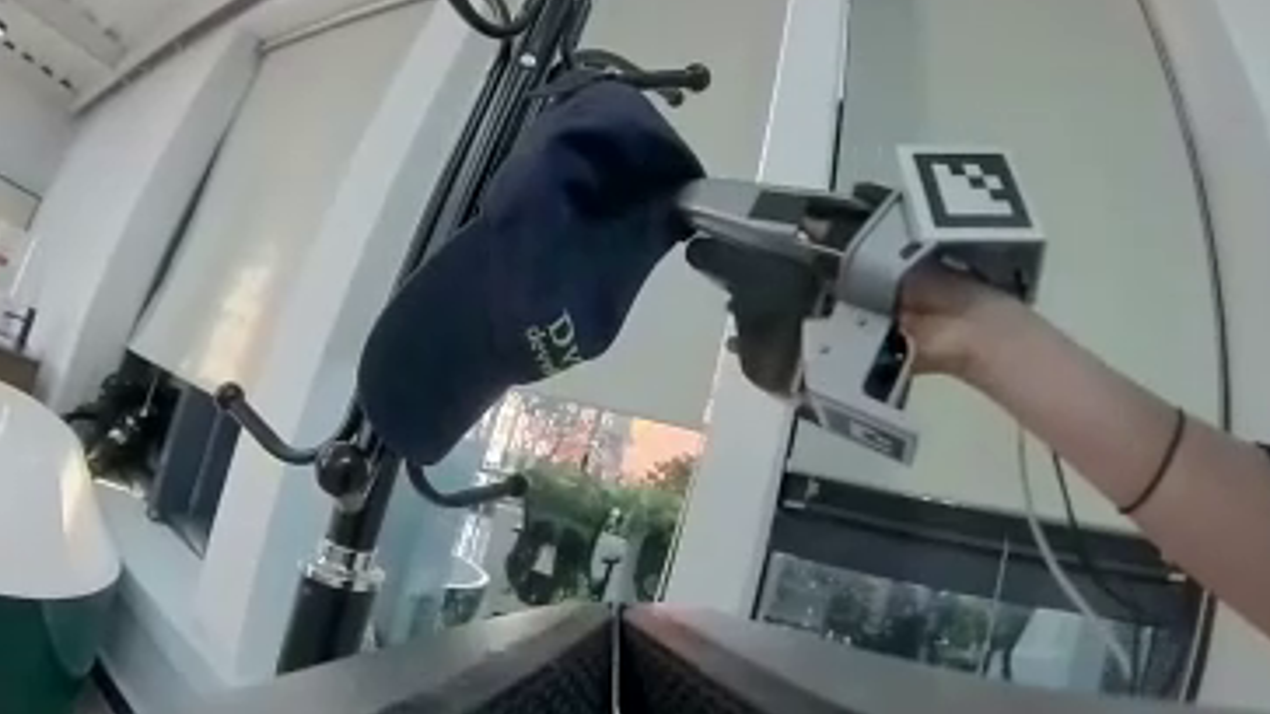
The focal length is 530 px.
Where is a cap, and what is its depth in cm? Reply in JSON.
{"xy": [526, 274], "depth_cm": 27.5}
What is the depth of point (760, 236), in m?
0.277
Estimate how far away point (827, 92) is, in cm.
78.5
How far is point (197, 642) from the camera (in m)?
0.905
